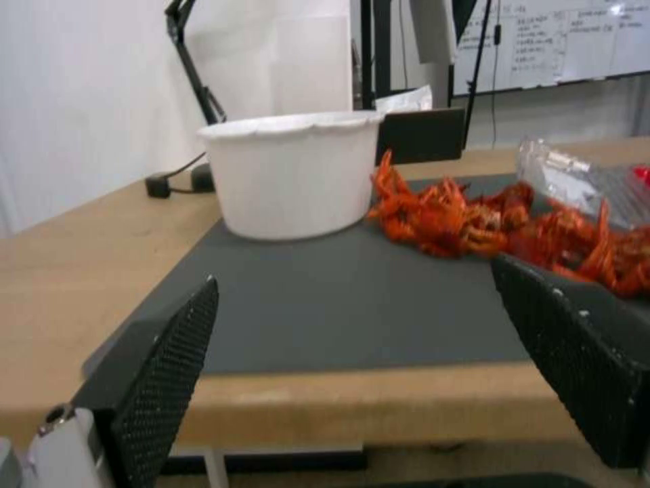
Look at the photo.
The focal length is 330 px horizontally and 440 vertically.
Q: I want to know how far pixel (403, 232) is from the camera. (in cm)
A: 31.6 centimeters
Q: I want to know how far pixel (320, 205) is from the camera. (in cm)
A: 33.9 centimeters
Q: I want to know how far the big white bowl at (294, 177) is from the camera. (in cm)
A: 32.2 centimeters
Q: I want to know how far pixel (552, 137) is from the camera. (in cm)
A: 261.0 centimeters
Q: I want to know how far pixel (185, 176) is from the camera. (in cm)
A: 74.5 centimeters
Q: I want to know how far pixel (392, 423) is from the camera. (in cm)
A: 16.8 centimeters
